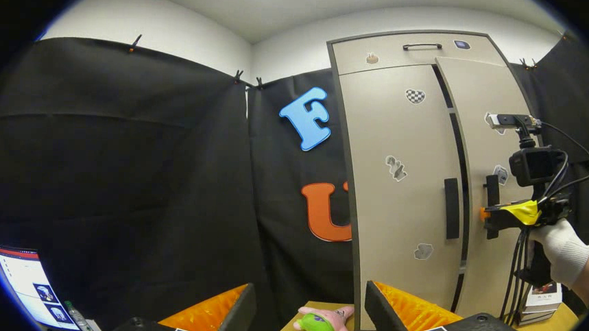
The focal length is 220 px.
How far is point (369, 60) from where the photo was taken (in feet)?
1.716

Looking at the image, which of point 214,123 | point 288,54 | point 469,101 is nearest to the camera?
point 469,101

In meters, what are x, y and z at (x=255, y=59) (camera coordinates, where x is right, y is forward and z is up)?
(-0.359, 1.716, 1.073)

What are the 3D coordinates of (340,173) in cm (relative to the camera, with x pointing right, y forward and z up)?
(21.5, 101.2, -4.2)

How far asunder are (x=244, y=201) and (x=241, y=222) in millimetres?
121

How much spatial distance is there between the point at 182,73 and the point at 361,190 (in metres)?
0.988

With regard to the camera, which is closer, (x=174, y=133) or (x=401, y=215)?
(x=401, y=215)

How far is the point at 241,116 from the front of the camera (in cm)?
115.8

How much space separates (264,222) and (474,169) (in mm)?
974

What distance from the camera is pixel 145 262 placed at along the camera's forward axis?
1.946ft

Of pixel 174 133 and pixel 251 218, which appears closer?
pixel 174 133

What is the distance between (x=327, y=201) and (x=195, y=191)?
1.982ft

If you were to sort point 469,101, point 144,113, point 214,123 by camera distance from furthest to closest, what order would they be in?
1. point 214,123
2. point 144,113
3. point 469,101

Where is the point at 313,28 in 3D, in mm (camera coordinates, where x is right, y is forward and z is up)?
(121, 1552, 1362)

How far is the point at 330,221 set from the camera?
99.5 cm

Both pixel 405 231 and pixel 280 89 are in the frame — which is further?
pixel 280 89

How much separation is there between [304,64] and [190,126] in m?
1.037

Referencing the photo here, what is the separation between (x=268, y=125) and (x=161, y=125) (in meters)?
0.566

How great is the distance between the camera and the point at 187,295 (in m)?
0.672

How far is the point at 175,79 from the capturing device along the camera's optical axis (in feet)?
2.764

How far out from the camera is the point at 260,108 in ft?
3.925

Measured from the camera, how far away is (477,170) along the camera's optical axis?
14.65 inches

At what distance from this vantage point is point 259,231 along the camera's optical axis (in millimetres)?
1104
